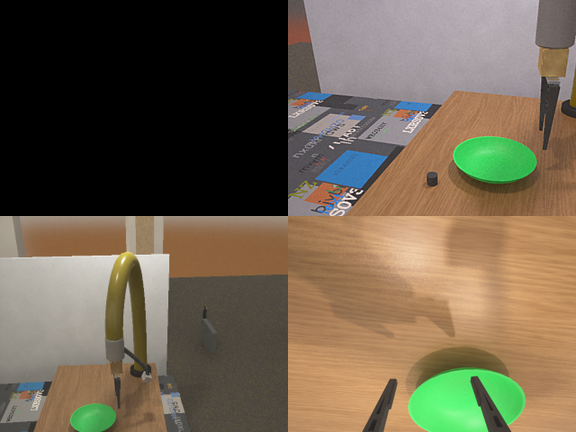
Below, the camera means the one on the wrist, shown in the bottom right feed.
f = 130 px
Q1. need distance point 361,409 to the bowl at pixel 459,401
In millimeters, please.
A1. 165 millimeters

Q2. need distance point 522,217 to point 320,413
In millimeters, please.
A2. 378 millimeters

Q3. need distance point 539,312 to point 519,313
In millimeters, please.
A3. 20 millimeters

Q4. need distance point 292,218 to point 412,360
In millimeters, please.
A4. 167 millimeters

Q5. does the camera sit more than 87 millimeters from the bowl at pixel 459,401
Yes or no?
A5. yes

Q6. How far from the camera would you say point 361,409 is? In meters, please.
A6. 0.217 meters

